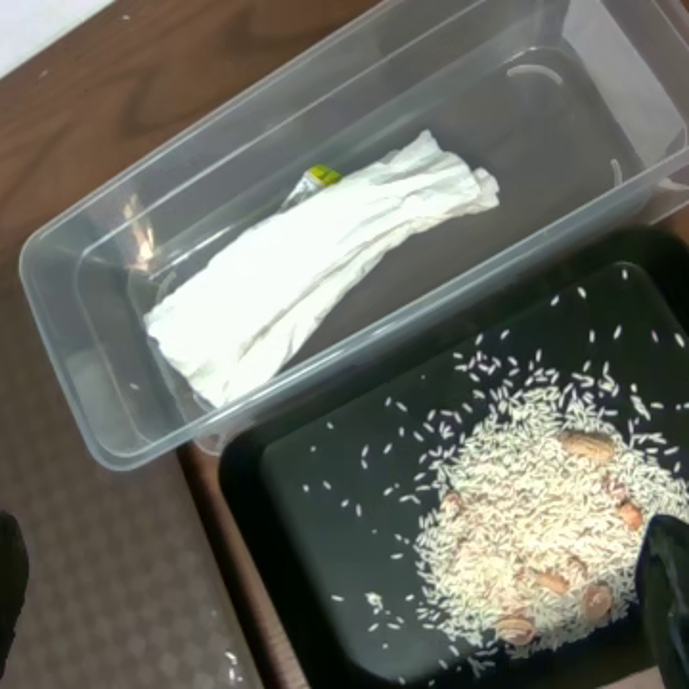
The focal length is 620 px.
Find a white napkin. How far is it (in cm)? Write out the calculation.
Position in the image: (228, 326)
Opposite edges: (175, 367), (454, 155)
Size in pixels = √((454 - 175)² + (367 - 155)²) = 350 px
True size ≈ 19.5 cm
Depth = focal length × true size / size in pixels = 620 × 19.5 / 350 = 34.5 cm
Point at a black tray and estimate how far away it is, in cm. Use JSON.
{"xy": [322, 548], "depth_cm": 36.5}
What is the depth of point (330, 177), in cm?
34.7
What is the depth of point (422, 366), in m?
0.359
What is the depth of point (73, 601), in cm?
40.1
